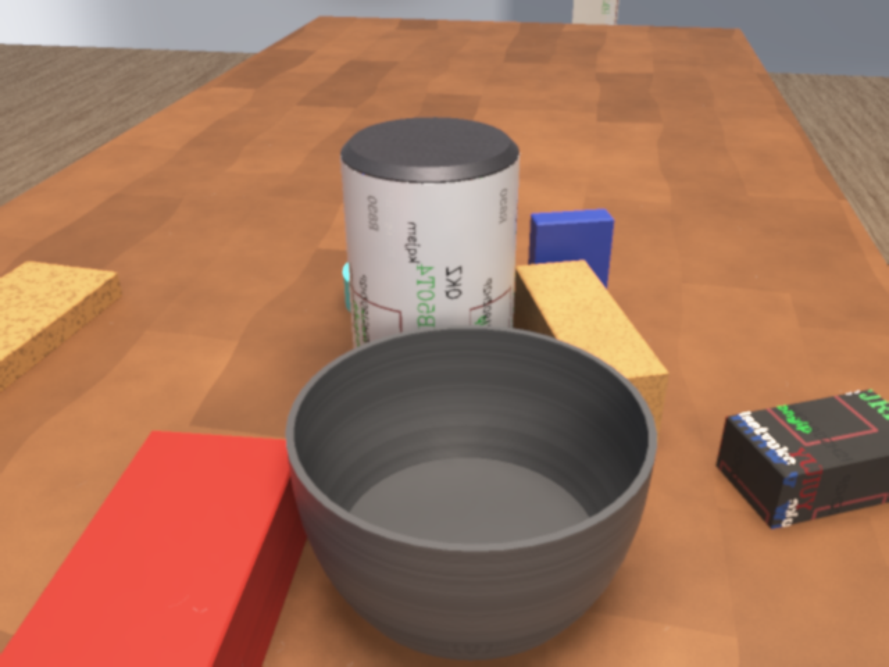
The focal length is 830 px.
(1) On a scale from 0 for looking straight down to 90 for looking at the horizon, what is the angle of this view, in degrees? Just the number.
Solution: 59
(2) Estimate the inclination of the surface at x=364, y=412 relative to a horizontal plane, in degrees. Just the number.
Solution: 82
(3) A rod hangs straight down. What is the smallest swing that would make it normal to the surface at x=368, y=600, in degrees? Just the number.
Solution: 78
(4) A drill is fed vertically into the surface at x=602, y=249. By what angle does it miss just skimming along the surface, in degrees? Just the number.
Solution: 0
